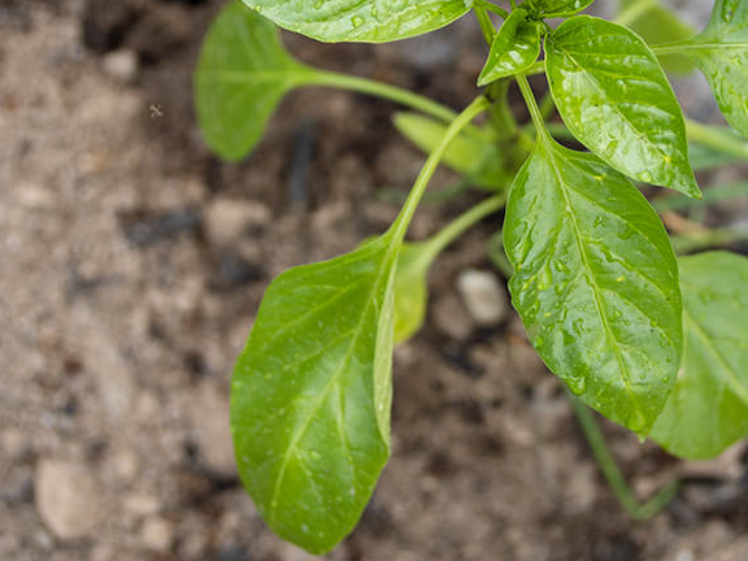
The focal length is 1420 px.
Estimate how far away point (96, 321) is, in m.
0.419
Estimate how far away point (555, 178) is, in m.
0.284
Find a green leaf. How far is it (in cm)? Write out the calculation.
Position in the image: (317, 395)
Endpoints: (295, 542), (344, 255)
Apparent span = √((344 - 295)² + (542 - 255)²) = 291 px
Physical span ≈ 6.0 cm
Distance = focal length × physical span / apparent span = 1420 × 6.0 / 291 = 29.3 cm
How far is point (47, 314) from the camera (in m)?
0.420
